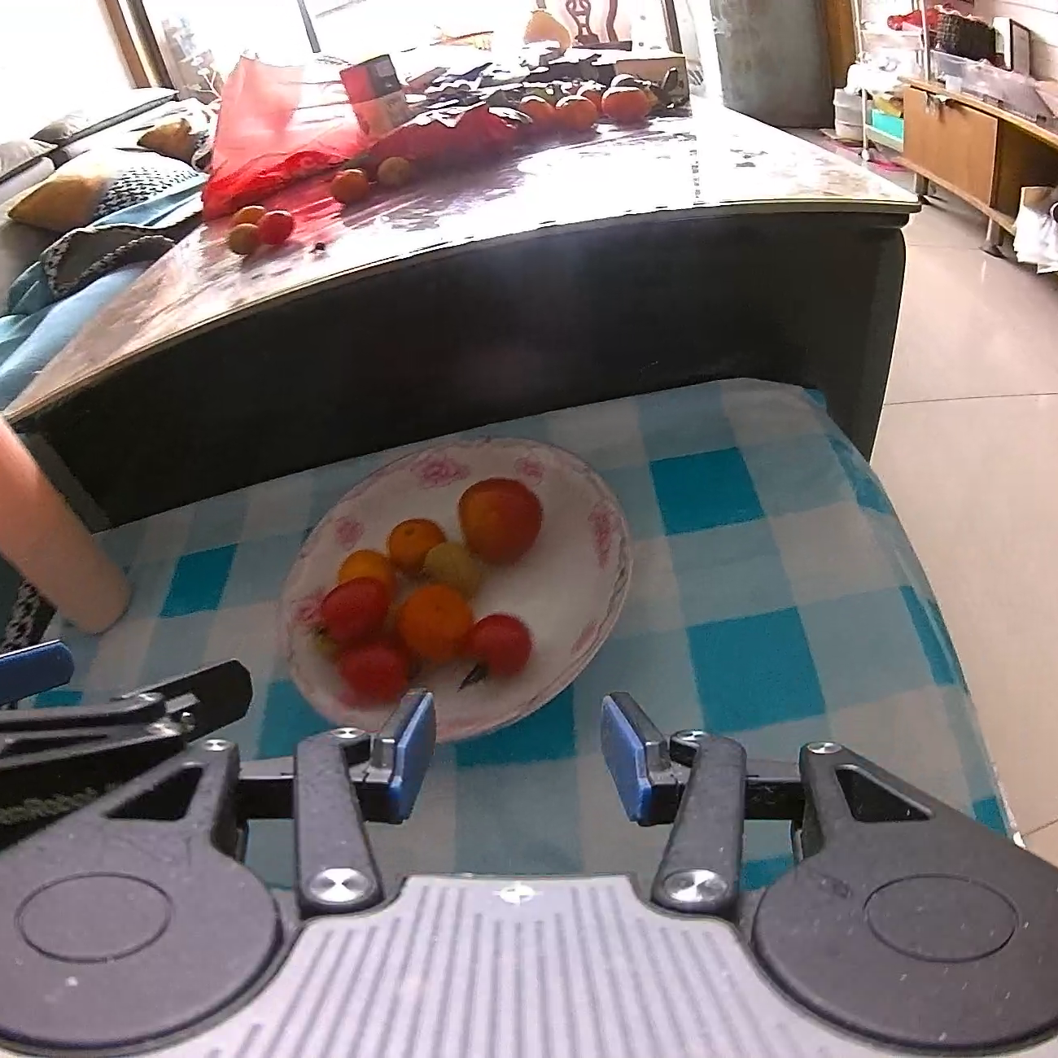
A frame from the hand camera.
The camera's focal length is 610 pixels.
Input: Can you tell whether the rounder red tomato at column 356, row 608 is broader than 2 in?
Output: No.
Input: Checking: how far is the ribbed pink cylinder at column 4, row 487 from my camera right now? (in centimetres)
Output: 27.2 cm.
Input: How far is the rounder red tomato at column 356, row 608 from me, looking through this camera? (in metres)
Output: 0.271 m.
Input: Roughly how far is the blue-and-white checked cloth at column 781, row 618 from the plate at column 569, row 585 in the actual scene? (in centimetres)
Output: 10.6 cm.
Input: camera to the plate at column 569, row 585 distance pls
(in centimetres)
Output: 29.8 cm.
